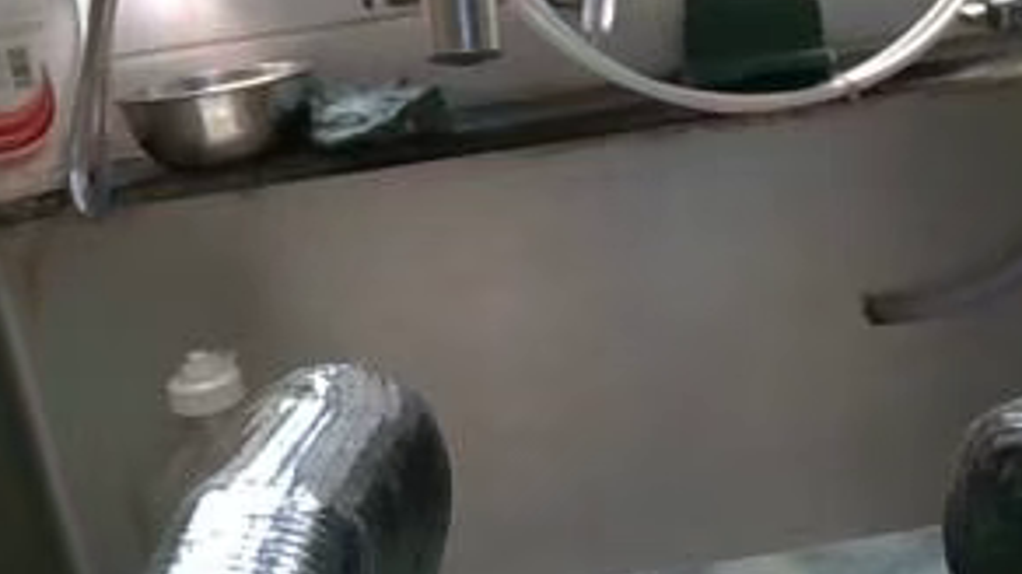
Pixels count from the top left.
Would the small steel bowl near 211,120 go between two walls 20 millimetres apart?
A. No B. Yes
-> A
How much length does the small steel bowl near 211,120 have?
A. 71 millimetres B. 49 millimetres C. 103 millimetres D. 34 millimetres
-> A
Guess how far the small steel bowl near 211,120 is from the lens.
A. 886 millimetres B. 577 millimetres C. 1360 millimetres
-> B
